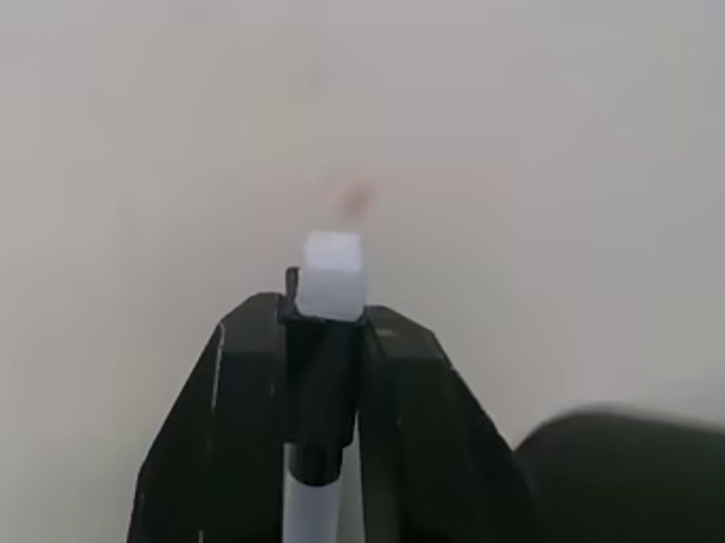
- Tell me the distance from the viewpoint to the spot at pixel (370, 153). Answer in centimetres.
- 20.0 cm
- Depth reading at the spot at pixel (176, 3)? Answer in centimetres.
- 18.2 cm
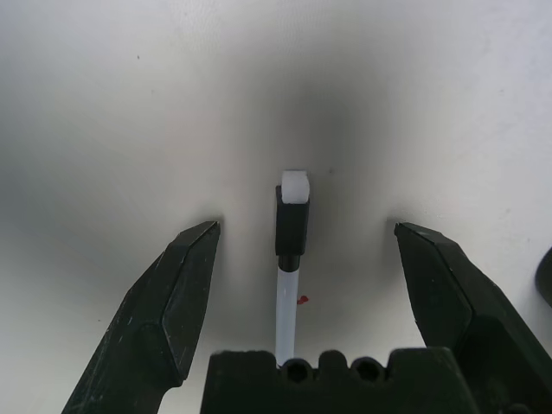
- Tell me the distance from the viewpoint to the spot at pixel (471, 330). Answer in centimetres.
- 7.9 cm
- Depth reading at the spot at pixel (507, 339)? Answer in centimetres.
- 7.2 cm
